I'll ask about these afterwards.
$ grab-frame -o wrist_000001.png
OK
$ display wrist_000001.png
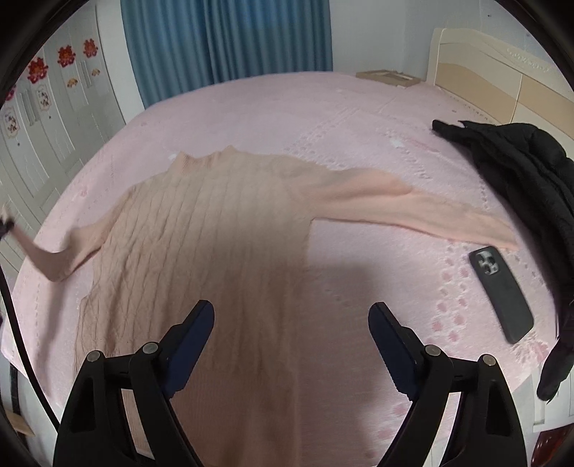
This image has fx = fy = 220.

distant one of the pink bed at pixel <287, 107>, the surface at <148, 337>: pink bed at pixel <287, 107>
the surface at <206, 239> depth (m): 0.275
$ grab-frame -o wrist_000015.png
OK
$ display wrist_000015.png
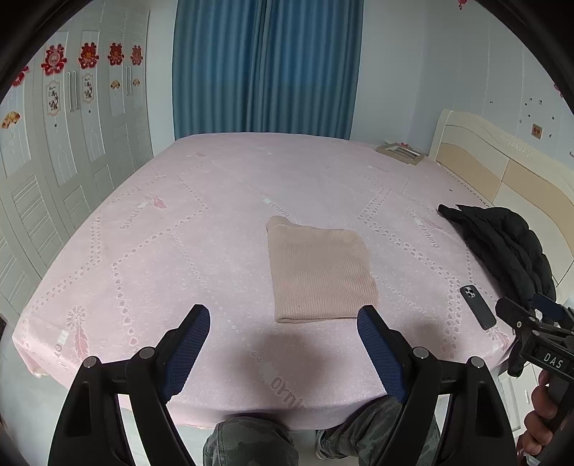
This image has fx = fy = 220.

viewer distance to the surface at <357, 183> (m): 0.901
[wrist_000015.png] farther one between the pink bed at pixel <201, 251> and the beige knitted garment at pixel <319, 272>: pink bed
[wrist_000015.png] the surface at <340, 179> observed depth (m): 0.917
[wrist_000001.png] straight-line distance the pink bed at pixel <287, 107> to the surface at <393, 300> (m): 0.644
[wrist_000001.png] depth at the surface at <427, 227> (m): 0.273
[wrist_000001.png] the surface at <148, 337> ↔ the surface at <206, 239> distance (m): 0.146
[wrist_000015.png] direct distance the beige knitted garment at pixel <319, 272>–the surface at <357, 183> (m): 0.642
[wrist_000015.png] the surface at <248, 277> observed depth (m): 0.454
